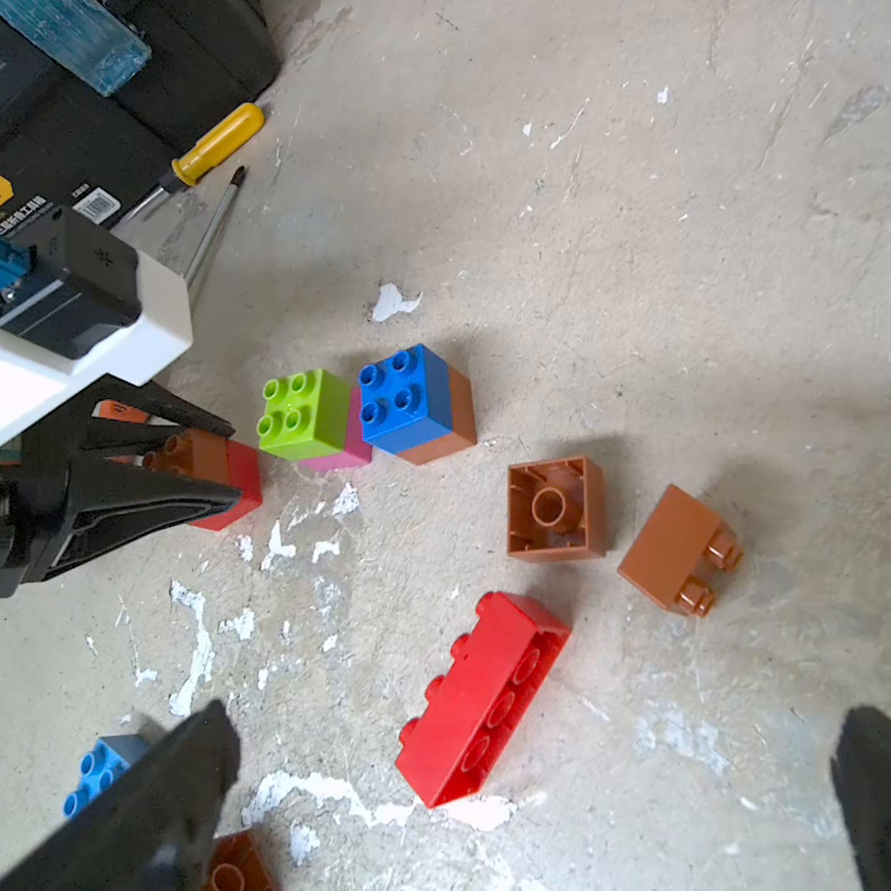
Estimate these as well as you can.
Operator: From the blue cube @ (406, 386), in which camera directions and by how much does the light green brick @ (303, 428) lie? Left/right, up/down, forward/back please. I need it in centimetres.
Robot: 4.8 centimeters to the left, then 1.7 centimeters down, then 1.7 centimeters forward
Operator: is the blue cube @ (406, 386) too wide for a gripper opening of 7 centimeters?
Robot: No
